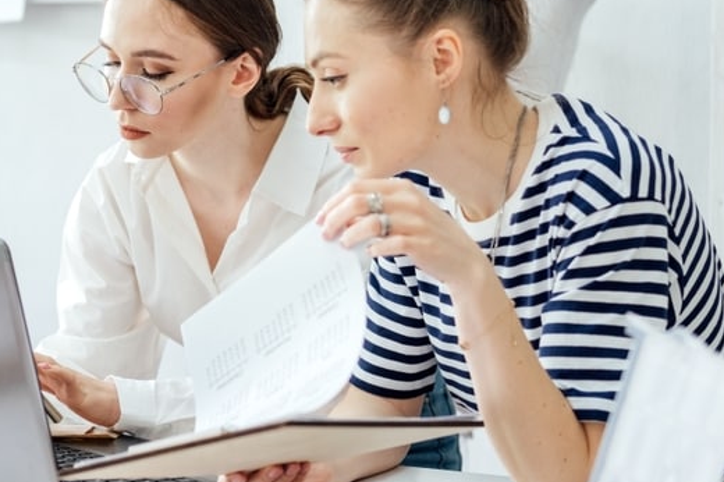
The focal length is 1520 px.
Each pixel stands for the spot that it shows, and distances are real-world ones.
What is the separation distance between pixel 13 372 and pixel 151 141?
716mm

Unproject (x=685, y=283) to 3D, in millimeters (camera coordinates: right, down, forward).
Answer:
(314, 41, 1488)

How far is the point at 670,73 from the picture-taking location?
2.43 metres

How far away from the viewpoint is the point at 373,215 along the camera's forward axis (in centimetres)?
121

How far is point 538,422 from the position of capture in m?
1.30

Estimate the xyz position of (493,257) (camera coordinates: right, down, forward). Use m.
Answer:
(0.13, 0.02, 1.48)

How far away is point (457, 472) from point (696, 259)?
315mm

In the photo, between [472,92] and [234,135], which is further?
[234,135]

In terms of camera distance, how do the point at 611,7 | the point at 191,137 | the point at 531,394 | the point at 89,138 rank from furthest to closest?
the point at 89,138, the point at 611,7, the point at 191,137, the point at 531,394

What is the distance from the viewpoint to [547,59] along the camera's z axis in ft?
7.01

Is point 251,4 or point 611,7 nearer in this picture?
point 251,4

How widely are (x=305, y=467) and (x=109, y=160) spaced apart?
2.71 feet

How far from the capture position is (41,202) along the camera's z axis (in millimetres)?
3073

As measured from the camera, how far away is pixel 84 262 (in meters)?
1.98

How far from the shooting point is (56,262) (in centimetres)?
306

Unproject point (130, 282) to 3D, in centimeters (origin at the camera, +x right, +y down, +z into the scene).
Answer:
(-30, 5, 200)

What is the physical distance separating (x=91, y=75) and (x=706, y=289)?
5.48 feet

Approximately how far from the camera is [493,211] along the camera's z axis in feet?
4.95

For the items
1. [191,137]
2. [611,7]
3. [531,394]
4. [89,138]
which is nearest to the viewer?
[531,394]

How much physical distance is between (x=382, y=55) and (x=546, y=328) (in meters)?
0.31

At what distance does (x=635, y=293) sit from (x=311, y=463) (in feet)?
1.09

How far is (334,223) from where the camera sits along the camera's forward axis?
1.21 metres

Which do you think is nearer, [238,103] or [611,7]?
[238,103]
